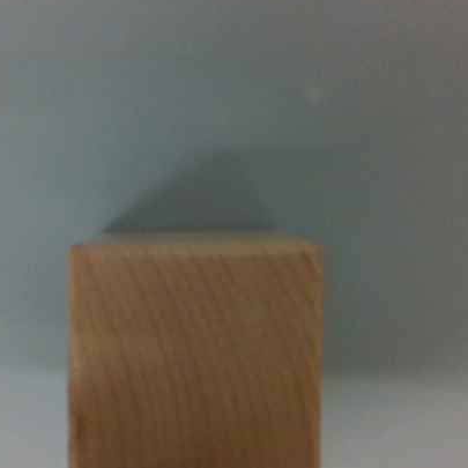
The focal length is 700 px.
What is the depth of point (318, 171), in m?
0.162
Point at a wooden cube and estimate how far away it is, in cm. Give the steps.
Position in the image: (197, 326)
Edge pixels: (69, 361), (320, 361)
Size in pixels = 320 - 69 = 251 px
True size: about 4.1 cm
Distance from the camera = focal length * true size / size in pixels = 700 * 4.1 / 251 = 11.4 cm
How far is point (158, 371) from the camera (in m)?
0.114
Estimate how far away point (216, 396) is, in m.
0.115
